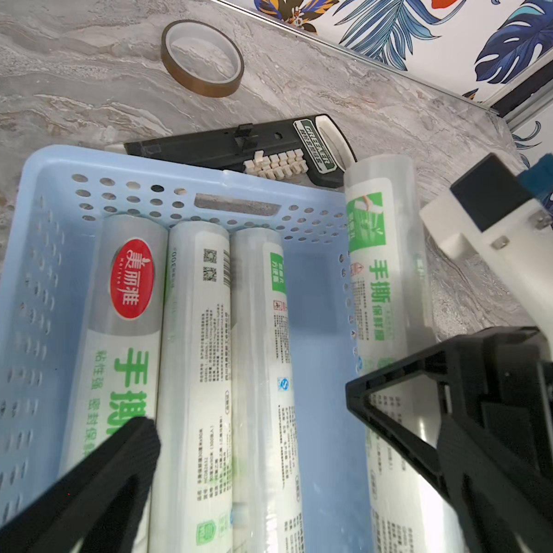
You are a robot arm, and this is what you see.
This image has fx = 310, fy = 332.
**Question:** Is the roll at [191, 513] left or right of the robot hand?
**Answer:** left

**Question:** Can you see if the light-blue basket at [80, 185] is left of the fingertips? Write 1 for yes and 0 for no.
**Answer:** 1

**Question:** Report the depth value at the roll at [191, 513]. Use millimetres.
**Answer:** about 185 millimetres

**Question:** In the gripper's camera frame: up or down to point at the light-blue basket?
**Answer:** up

**Question:** What distance separates the light-blue basket from the camera? Use millimetres.
**Answer:** about 194 millimetres

